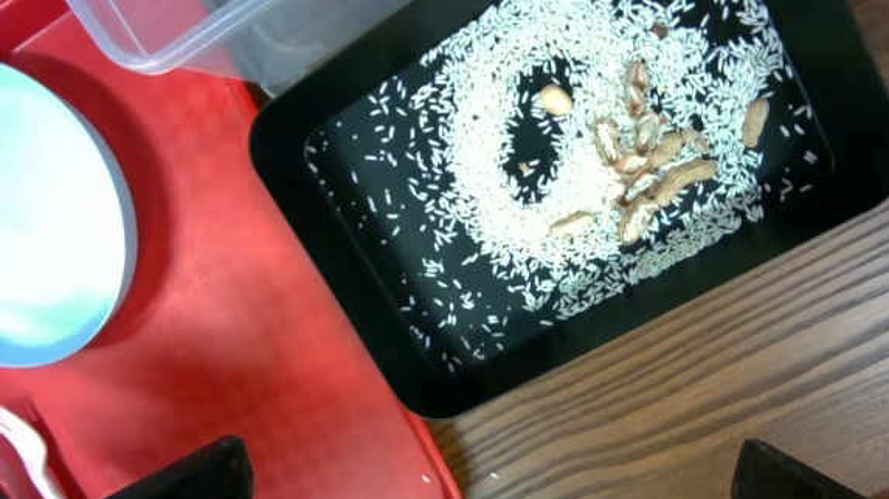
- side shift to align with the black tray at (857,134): right: 17.4 cm
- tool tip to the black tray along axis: 17.6 cm
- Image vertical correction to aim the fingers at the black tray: up
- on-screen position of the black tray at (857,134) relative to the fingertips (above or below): above
